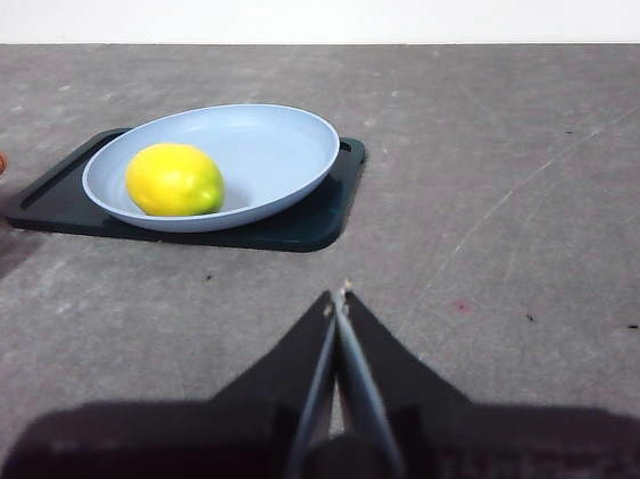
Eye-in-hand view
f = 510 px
Q: In which direction, left or right, would the lemon travel across the frame if it were taken away from the middle?
A: left
Q: After a top-bottom mirror of this image, would the lemon sit in the left or right half?
A: left
